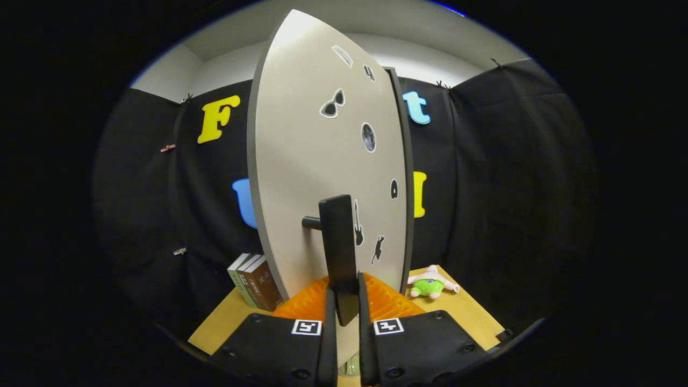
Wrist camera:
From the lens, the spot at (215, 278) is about 30.2 inches away.
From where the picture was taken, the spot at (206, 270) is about 29.7 inches away.
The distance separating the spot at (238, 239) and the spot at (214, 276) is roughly 15.7 inches.
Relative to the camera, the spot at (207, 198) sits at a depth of 29.2 inches.
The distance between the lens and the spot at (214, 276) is 30.2 inches.
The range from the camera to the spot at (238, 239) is 31.0 inches.
